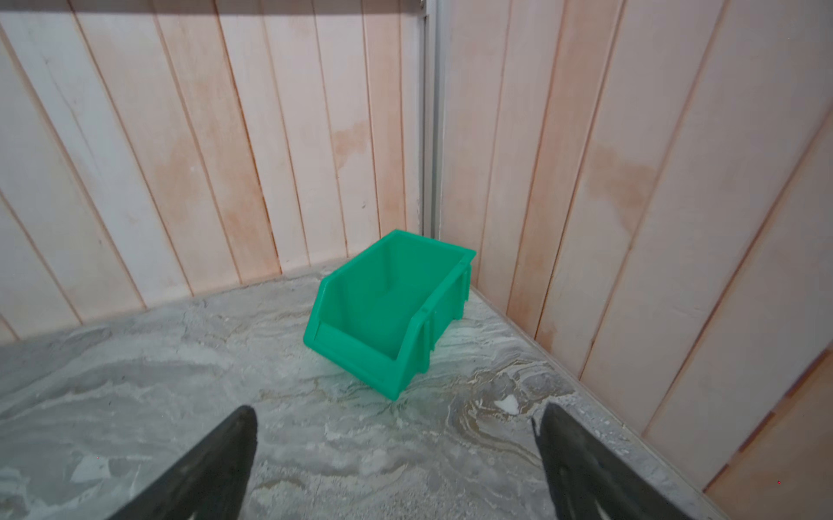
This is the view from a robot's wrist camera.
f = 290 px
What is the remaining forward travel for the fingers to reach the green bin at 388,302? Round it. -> Something like 0.27 m.
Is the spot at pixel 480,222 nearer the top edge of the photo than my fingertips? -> Yes.
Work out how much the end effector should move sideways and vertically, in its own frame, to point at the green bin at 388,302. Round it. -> The gripper should go 0.01 m left and 0.15 m down.
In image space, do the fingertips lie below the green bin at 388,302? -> Yes.
